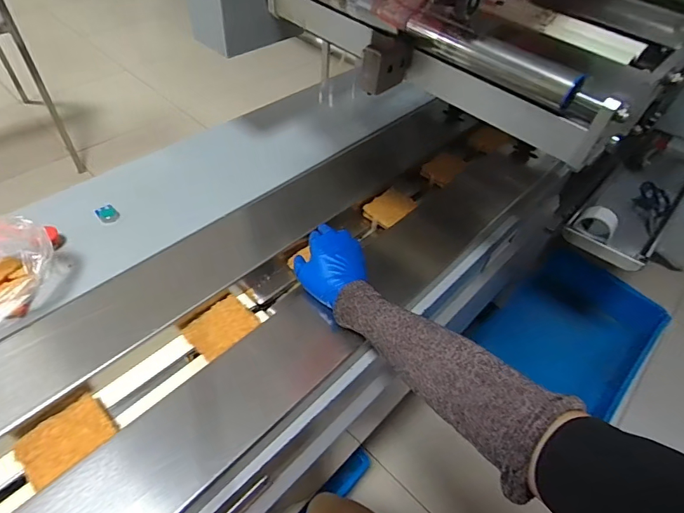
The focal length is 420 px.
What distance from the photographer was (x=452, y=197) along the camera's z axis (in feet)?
3.18

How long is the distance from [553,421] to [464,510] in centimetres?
96.9

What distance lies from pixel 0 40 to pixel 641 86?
8.911ft

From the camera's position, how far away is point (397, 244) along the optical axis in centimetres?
102.2

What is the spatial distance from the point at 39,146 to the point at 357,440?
2205 mm

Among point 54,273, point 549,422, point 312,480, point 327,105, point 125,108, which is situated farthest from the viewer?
point 125,108

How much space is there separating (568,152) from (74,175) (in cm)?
213.5

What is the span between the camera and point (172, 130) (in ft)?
8.18

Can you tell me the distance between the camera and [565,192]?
3.578 feet

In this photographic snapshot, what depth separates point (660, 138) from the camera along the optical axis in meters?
1.69

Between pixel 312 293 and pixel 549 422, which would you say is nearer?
pixel 549 422

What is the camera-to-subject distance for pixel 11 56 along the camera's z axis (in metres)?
2.14

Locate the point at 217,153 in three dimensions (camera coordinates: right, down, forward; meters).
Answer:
(-0.289, -0.238, 0.980)

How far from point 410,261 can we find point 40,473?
2.531 ft

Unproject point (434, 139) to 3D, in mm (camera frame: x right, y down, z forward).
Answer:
(242, -306, 1103)

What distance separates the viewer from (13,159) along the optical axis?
2.11m

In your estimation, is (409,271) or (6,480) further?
(409,271)

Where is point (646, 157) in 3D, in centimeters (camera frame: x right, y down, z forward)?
(103.2, -33.5, 143.5)

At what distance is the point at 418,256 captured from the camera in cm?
100.0

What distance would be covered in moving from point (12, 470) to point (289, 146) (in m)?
0.87

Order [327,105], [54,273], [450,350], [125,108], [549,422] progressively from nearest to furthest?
[549,422] < [450,350] < [54,273] < [327,105] < [125,108]

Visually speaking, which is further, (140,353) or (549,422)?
(140,353)

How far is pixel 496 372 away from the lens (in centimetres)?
38.8
